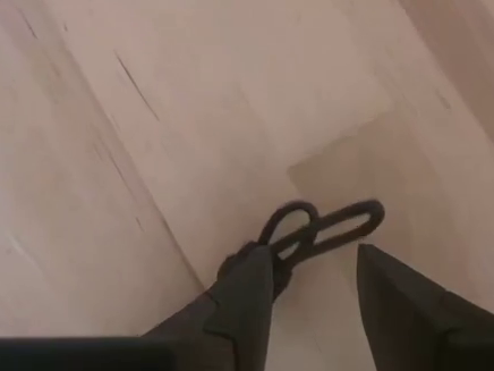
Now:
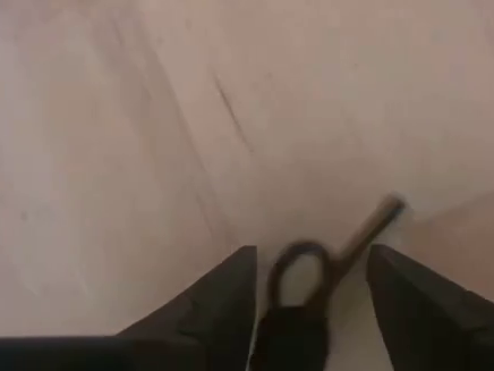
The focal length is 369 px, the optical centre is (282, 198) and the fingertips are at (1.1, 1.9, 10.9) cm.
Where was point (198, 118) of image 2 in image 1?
[107, 91]
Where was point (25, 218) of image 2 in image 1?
out of view
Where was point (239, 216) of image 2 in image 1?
[156, 176]
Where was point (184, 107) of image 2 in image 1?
[92, 82]
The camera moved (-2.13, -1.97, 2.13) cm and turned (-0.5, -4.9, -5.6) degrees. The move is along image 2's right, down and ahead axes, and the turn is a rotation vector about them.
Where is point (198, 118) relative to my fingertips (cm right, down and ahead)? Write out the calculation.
Match in image 1: (107, 91)
Lens distortion: small
With the camera's turn undone = (107, 91) rotated by (0.5, 4.9, 5.6) degrees = (155, 77)
Parallax in x = 155 - 198 = -43 px
Pixels from centre = 155 - 282 = -127 px
Depth = (focal length × move right - pixels from centre × move ahead) / parallax = (369 × (-2.13) - (-127) × 2.13) / (-43) = (-785.97 - (-270.51)) / (-43) = -515.46 / (-43) = 12.0 cm
Right of the camera = (x - centre x) × depth / focal length = (198 - 282) × 12.0 / 369 = -2.7 cm
Down from the camera = (y - centre y) × depth / focal length = (118 - 198) × 12.0 / 369 = -2.6 cm
From the fingertips = (right, down, depth) - fingertips = (-2.7, -2.6, 12.0) - (1.1, 1.9, 10.9) = (-3.8, -4.5, 1.1) cm
If I closed now, would that point be between the fingertips? no
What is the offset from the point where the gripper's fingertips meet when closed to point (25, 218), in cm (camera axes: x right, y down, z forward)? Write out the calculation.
Match in image 1: out of view, so can't triangulate
Depth by eye ≈ 11.7 cm
Right of the camera ≈ -8.3 cm
Down from the camera ≈ 0.7 cm
From the fingertips = (right, down, depth) - fingertips = (-8.3, 0.7, 11.7) - (1.1, 1.9, 10.9) = (-9.4, -1.2, 0.8) cm
If I closed now, would that point be between the fingertips? no
